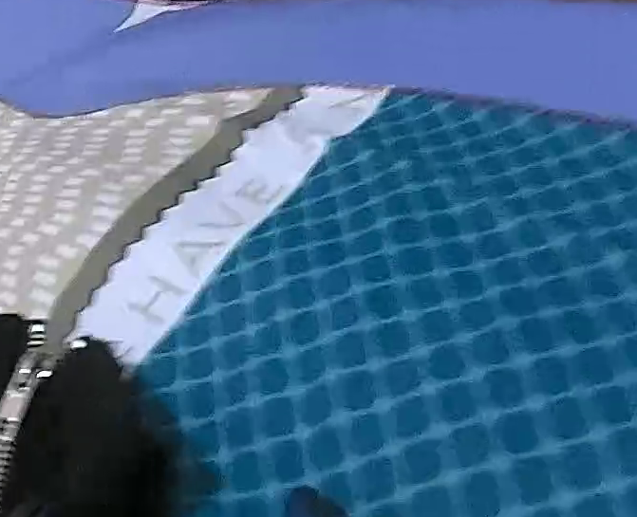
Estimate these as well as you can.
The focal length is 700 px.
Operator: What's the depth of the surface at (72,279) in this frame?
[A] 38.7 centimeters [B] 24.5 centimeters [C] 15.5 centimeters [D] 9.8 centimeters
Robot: B
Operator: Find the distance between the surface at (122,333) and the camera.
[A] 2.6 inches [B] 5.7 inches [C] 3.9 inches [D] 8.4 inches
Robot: D
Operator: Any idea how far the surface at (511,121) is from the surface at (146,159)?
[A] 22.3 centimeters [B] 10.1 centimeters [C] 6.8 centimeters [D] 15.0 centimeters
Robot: D
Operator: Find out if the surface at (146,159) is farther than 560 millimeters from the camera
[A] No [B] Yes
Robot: A
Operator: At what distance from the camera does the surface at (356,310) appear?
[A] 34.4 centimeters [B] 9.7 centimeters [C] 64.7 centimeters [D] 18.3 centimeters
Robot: D
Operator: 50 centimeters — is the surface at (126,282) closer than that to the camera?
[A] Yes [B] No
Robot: A
